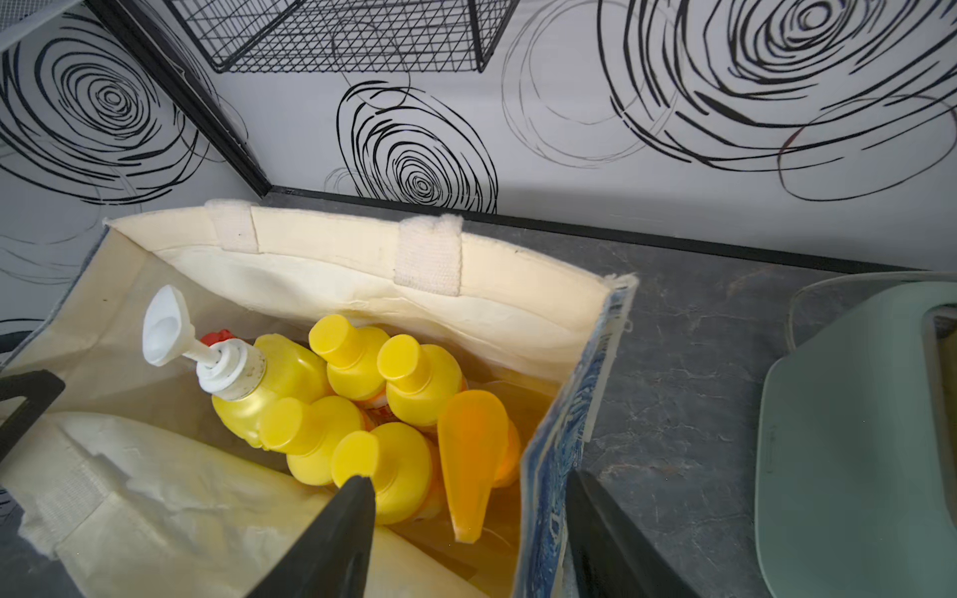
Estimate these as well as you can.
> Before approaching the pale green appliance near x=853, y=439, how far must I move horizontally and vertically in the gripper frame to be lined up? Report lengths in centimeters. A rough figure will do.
right 25 cm, down 9 cm
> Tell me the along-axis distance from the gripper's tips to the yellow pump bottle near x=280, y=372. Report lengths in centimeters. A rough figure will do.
12 cm
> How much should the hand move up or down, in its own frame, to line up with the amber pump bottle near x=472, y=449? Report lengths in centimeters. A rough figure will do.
down 3 cm
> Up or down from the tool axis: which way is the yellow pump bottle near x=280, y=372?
down
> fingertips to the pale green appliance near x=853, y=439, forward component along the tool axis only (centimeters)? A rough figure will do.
10 cm
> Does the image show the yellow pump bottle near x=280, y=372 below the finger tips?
no
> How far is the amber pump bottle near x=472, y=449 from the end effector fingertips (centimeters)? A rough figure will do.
5 cm
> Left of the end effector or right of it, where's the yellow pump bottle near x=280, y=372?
left
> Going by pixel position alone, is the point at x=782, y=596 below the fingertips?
yes
